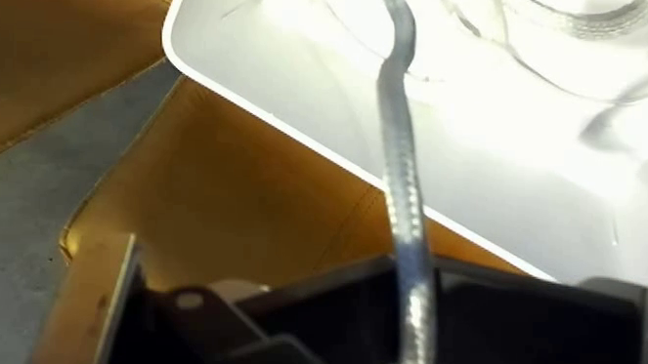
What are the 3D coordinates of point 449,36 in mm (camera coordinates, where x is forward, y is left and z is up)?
(596, -101, 119)

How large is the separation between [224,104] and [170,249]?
0.161m

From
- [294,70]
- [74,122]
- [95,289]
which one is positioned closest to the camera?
[95,289]

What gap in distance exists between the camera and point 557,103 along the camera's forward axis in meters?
0.605

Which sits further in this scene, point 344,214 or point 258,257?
point 344,214

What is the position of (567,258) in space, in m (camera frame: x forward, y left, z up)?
(0.530, -0.173, -0.054)

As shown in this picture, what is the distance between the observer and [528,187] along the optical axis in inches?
23.60

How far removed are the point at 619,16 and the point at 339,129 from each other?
8.95 inches

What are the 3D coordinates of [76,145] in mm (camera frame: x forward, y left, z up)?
(747, 264, 39)

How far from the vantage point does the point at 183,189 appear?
1.826 feet

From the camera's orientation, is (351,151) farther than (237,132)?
No

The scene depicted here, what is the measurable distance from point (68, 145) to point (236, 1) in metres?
0.284

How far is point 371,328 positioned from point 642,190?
0.514 meters

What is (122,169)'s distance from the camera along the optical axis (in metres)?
0.542

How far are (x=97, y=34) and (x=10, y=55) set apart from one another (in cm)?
8.0

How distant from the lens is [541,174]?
0.623 meters

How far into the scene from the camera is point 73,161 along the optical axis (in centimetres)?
72.8

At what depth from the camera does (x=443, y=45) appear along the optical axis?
60.0 centimetres

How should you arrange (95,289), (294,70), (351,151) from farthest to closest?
(294,70) → (351,151) → (95,289)

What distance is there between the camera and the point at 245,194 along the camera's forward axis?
1.932 feet

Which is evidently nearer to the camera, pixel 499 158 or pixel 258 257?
pixel 258 257

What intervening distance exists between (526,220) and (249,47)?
0.829 ft

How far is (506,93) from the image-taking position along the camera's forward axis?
0.610 m
